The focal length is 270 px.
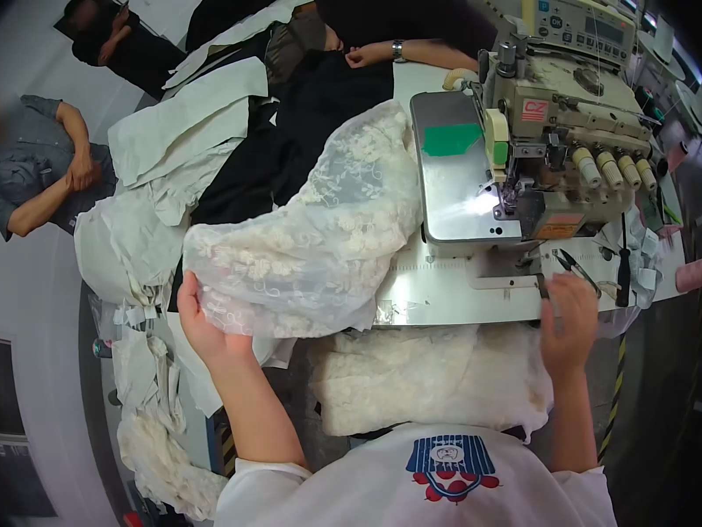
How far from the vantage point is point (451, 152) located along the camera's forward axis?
0.286m

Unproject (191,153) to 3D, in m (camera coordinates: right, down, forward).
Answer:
(-0.341, -0.240, 0.473)

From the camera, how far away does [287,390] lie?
113.9 cm

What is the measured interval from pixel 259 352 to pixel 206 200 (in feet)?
0.958

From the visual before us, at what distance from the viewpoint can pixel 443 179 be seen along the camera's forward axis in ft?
0.937

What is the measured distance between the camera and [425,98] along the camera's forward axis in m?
0.310

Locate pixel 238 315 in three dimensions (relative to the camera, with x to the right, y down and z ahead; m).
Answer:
(-0.116, 0.054, 0.259)

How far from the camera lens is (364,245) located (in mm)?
302

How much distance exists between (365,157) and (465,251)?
189 millimetres

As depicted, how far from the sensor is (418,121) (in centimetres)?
30.5

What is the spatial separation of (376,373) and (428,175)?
31.1 cm

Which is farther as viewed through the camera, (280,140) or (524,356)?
(280,140)

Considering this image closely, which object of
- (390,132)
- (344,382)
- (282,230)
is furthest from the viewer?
(344,382)

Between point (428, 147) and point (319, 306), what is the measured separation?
0.741 ft

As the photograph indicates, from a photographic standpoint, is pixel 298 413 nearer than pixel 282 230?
No

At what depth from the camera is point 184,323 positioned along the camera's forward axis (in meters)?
0.224

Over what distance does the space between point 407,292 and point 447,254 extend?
76 millimetres

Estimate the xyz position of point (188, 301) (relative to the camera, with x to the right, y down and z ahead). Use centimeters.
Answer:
(-16.3, 3.9, 23.4)

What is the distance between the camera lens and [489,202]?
266mm

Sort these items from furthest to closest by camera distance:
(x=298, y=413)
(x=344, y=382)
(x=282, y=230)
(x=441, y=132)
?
(x=298, y=413) → (x=344, y=382) → (x=441, y=132) → (x=282, y=230)

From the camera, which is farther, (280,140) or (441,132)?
(280,140)

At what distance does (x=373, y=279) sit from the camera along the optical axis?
0.323 meters

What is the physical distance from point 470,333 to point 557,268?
181mm
